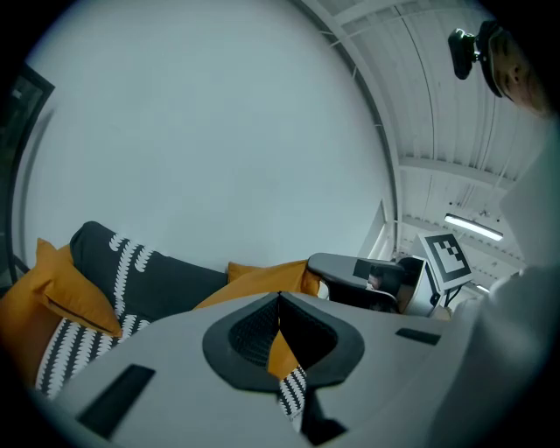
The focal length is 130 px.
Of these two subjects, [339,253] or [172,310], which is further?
[339,253]

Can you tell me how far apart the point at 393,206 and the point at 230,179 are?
3.36 m

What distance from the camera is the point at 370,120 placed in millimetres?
1115

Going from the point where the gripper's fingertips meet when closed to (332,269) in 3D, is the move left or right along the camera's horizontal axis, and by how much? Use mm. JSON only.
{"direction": "right", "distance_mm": 52}

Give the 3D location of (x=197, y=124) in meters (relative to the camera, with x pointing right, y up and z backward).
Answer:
(-0.334, 0.413, -0.417)

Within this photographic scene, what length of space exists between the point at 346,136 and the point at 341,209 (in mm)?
651

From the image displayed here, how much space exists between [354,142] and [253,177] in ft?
3.52

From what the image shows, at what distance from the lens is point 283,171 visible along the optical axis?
0.71 meters

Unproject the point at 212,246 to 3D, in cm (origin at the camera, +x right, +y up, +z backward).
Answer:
(-32.0, -10.7, -59.7)

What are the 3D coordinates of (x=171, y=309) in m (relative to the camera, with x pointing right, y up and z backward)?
(-0.458, -0.364, -0.412)

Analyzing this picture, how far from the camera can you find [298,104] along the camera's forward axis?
2.061ft

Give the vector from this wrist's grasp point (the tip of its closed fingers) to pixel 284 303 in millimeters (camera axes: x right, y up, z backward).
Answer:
(-3, -7, 18)

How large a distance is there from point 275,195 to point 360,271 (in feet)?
2.11

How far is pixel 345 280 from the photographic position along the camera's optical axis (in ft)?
0.41

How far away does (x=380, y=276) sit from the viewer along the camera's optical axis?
110 mm

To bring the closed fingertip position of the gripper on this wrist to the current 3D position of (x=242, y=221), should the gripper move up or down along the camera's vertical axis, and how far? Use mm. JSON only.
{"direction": "up", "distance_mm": 67}

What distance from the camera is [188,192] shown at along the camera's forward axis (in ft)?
1.58

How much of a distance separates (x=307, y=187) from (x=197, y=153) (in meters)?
0.65

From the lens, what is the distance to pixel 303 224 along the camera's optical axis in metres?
0.91

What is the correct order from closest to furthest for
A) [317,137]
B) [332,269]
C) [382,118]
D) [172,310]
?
[332,269]
[172,310]
[317,137]
[382,118]

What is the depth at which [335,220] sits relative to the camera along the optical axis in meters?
1.13

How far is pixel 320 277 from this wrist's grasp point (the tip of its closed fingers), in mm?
58

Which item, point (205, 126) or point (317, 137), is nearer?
point (205, 126)

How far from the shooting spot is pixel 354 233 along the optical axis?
1456mm

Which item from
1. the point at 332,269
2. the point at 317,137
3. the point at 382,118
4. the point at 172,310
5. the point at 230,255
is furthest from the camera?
the point at 382,118

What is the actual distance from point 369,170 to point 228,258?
1.70 metres

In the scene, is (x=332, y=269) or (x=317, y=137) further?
(x=317, y=137)
